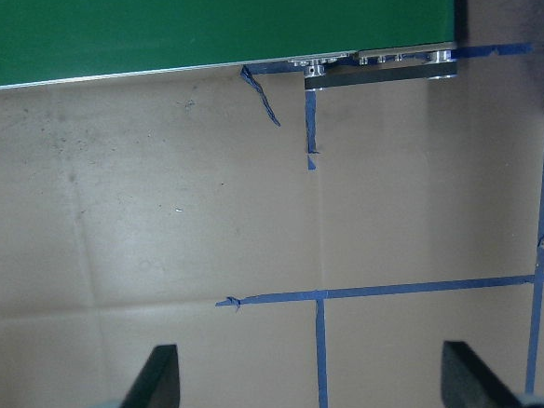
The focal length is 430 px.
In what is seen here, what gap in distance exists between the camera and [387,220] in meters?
0.453

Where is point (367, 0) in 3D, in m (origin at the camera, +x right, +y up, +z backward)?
(0.074, 0.159, -0.334)

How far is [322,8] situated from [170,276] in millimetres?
304

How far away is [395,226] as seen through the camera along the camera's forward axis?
45.4 centimetres

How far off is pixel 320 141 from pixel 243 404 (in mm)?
316

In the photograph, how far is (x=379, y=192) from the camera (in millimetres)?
445

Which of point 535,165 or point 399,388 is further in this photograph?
point 399,388

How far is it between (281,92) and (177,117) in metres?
0.106

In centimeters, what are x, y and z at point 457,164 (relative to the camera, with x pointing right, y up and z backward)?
(18.9, 4.0, -43.8)

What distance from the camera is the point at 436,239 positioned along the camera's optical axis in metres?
0.458

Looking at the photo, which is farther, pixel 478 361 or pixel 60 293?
pixel 60 293

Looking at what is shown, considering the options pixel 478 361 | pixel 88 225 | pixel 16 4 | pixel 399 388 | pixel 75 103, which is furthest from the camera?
pixel 399 388

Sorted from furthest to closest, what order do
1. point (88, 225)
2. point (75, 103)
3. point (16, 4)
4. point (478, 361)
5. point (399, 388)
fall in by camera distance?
1. point (399, 388)
2. point (88, 225)
3. point (75, 103)
4. point (16, 4)
5. point (478, 361)

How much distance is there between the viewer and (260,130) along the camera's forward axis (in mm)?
430

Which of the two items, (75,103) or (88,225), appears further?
(88,225)

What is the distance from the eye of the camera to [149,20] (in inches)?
13.31

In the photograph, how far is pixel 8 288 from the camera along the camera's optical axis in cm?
47.2

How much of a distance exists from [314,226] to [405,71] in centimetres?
18.0

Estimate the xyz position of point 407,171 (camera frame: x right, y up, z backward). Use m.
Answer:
(0.138, 0.033, -0.440)

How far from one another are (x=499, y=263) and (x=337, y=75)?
0.273m

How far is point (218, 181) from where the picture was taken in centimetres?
44.3

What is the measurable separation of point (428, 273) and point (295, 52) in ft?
0.905

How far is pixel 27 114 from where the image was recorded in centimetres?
42.6
